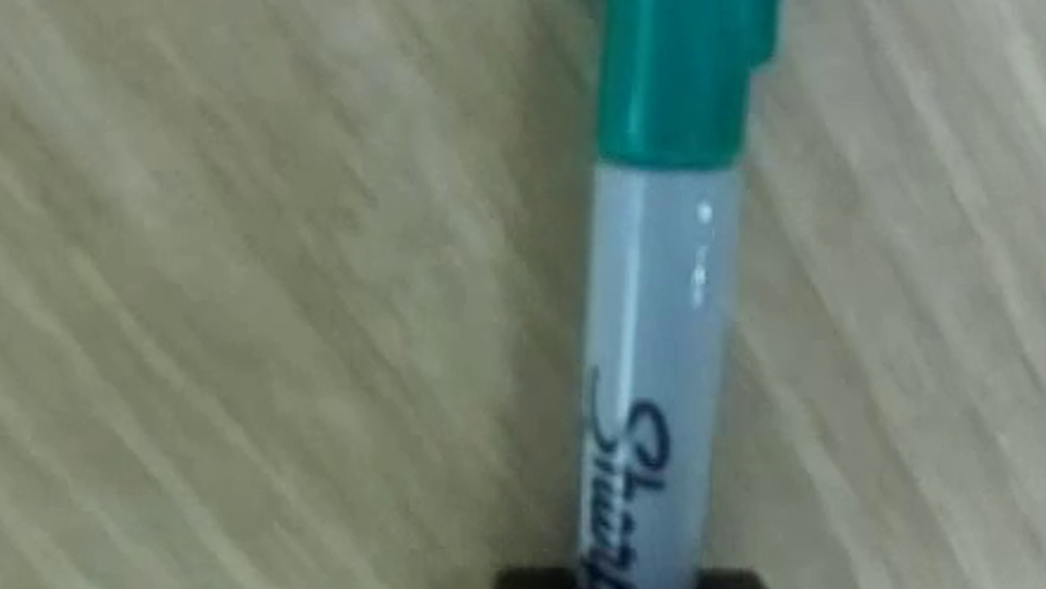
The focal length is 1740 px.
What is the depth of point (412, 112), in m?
0.156
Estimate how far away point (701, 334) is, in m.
0.154
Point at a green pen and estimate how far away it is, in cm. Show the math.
Pixel: (668, 206)
Opposite edges: (592, 200), (740, 213)
Apparent span = √((740 - 592)² + (213 - 200)²) = 149 px
Actual span ≈ 1.3 cm
Depth = focal length × actual span / apparent span = 1740 × 1.3 / 149 = 15.2 cm
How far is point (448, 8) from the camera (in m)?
0.153
